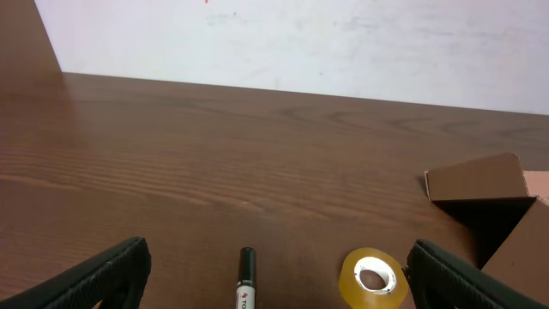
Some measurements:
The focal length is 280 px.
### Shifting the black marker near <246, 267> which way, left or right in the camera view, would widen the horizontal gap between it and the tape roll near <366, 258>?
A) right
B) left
B) left

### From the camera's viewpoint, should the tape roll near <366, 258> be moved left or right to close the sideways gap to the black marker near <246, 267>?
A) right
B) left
B) left

